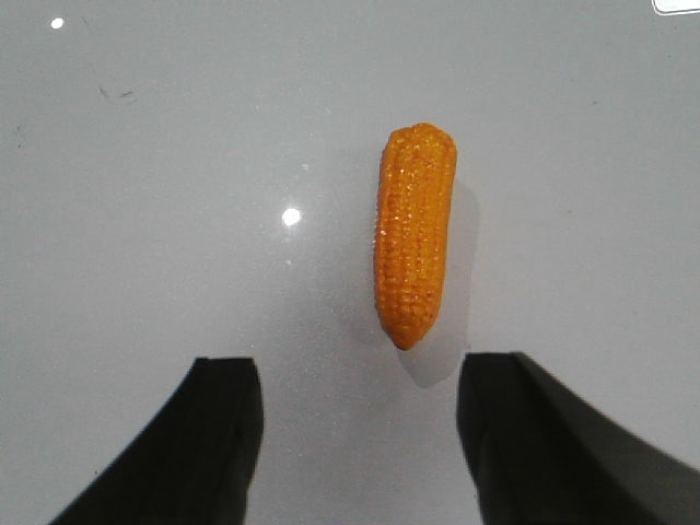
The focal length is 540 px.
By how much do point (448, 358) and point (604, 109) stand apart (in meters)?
0.20

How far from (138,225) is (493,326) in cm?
24.7

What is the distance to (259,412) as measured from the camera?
0.11 metres

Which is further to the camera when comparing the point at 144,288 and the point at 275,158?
the point at 275,158

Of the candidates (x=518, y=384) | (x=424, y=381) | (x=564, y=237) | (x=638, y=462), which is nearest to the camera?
(x=638, y=462)

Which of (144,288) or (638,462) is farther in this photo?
(144,288)

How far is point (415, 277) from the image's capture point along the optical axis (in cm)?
28.9

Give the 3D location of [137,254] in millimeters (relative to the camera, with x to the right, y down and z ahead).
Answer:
(-142, 3, 368)

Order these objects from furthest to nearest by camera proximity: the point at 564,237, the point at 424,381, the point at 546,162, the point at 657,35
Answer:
the point at 657,35 > the point at 546,162 > the point at 564,237 > the point at 424,381

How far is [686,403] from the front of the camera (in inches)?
10.87

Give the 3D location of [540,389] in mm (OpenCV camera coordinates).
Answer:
(34, 24, 94)

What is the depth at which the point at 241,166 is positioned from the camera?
0.39 metres

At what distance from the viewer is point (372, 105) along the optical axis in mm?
390

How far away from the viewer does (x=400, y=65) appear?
0.40m

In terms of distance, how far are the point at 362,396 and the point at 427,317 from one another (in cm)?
6.0

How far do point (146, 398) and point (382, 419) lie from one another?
0.468 ft

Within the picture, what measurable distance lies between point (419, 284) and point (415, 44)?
210mm

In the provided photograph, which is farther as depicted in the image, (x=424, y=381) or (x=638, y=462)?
(x=424, y=381)

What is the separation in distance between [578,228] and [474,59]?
0.488 feet

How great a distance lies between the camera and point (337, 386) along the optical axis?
310mm

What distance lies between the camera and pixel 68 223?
1.273 ft

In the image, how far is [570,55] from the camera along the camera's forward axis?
1.242 feet

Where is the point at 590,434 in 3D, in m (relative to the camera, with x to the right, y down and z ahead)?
(0.036, 0.028, 0.081)
